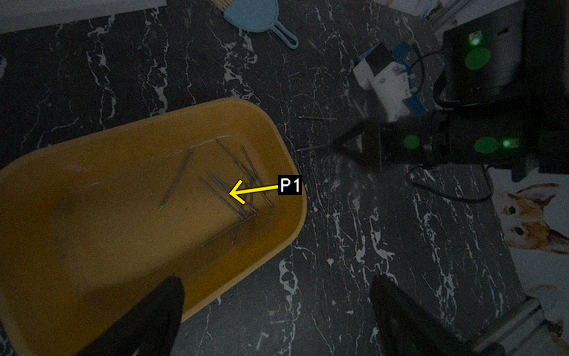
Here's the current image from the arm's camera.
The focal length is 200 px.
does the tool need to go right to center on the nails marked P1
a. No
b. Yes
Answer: a
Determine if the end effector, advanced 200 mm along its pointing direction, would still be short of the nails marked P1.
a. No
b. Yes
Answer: a
